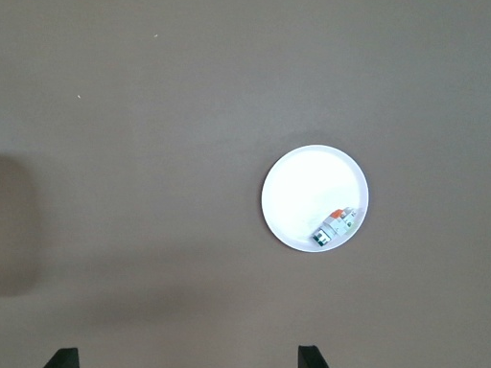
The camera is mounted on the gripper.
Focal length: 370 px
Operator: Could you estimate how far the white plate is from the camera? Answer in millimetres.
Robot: 651
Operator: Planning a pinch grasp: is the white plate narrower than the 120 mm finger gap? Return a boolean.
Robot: false
